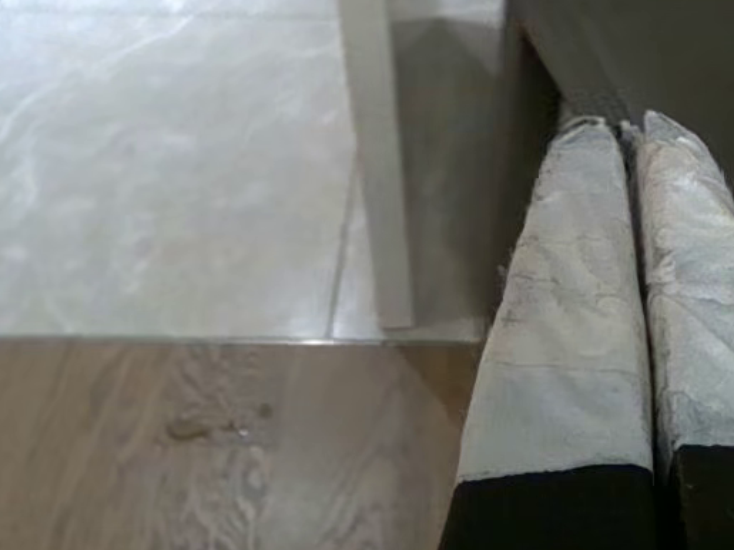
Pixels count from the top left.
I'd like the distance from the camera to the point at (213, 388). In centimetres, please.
Estimated at 110.7 cm.

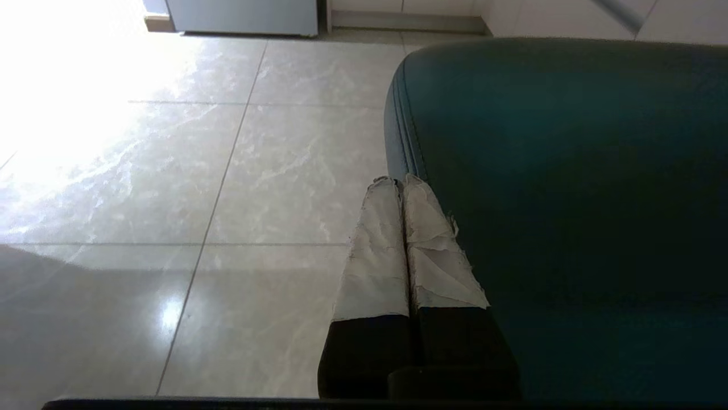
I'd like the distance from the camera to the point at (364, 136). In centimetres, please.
Estimated at 117.0 cm.

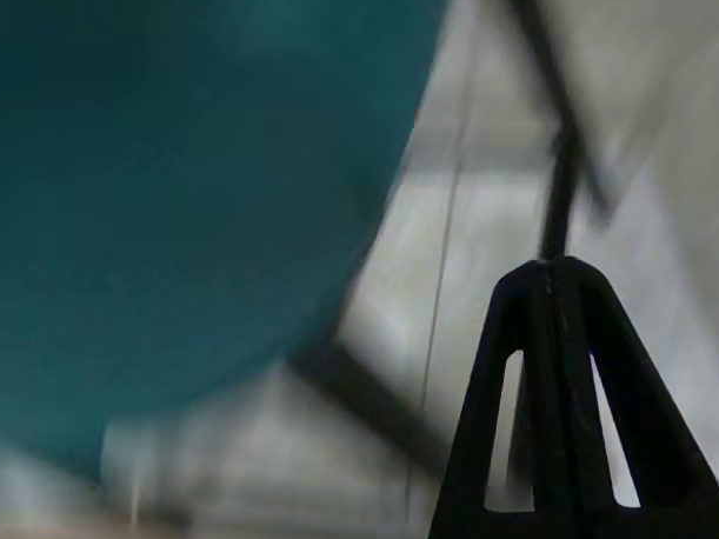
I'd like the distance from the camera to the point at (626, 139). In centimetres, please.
Estimated at 78.6 cm.

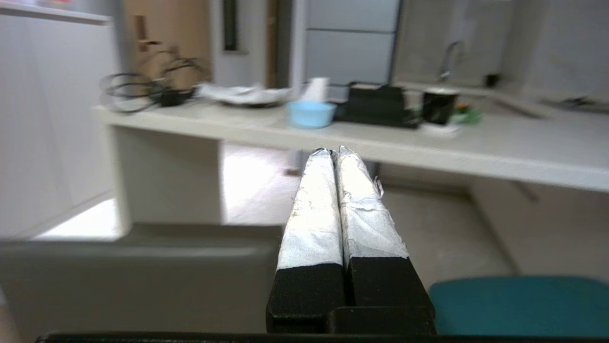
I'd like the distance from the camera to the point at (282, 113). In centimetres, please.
Estimated at 85.6 cm.

